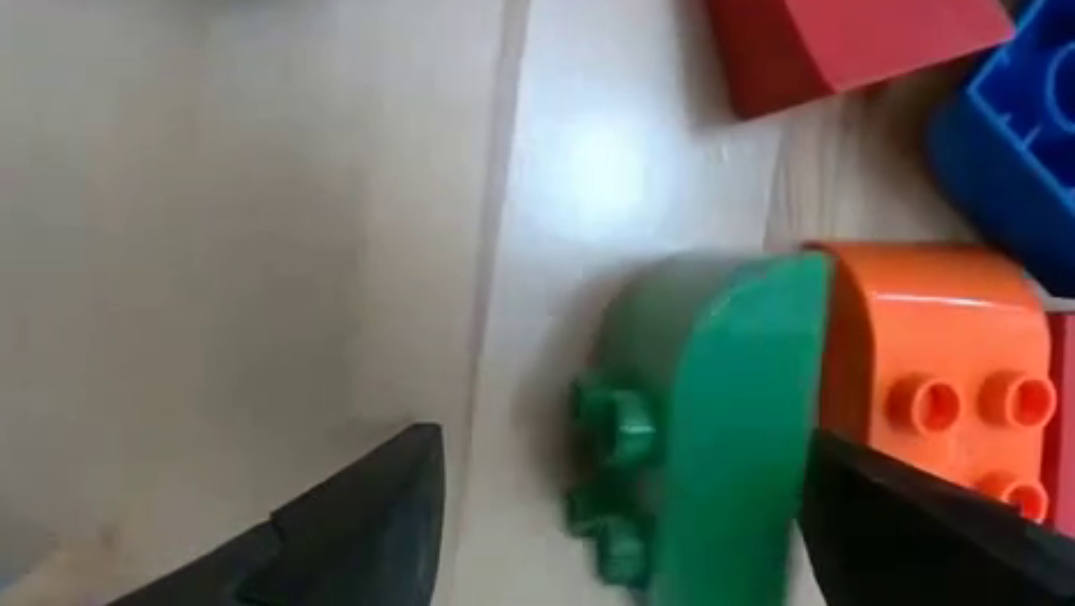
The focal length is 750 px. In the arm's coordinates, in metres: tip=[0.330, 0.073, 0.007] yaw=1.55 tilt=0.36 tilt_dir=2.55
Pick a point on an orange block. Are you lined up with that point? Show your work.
Orange block: pixel (940, 372)
Going straight down, the gripper lands at: (628, 457)
Offset right in the picture: about 0.046 m
Offset up in the picture: about 0.012 m
Picture right, in the arm's axes = (cos(yaw), sin(yaw)) = (cos(1.55), sin(1.55)) = (0.021, 1.000)
Picture up, in the arm's axes = (-sin(yaw), cos(yaw)) = (-1.000, 0.021)
Move = offset right * picture right + offset up * picture up = 0.046 * (0.021, 1.000) + 0.012 * (-1.000, 0.021) = (-0.011, 0.046) m
Goal = tip + move = (0.330, 0.073) + (-0.011, 0.046) = (0.319, 0.119) m
Distance to move = sqrt((-0.011)^2 + 0.046^2) = 0.047 m
Lined up (within 0.02 m)? 0.047 >= 0.02, so no
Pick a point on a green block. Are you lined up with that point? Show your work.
Green block: pixel (703, 445)
Going straight down, the gripper lands at: (628, 457)
Offset right in the picture: about 0.003 m
Offset up in the picture: about 0.005 m
Picture right, in the arm's axes = (cos(yaw), sin(yaw)) = (cos(1.55), sin(1.55)) = (0.021, 1.000)
Picture up, in the arm's axes = (-sin(yaw), cos(yaw)) = (-1.000, 0.021)
Move = offset right * picture right + offset up * picture up = 0.003 * (0.021, 1.000) + 0.005 * (-1.000, 0.021) = (-0.005, 0.003) m
Goal = tip + move = (0.330, 0.073) + (-0.005, 0.003) = (0.325, 0.076) m
Distance to move = sqrt((-0.005)^2 + 0.003^2) = 0.006 m
Lined up (within 0.02 m)? 0.006 < 0.02, so yes
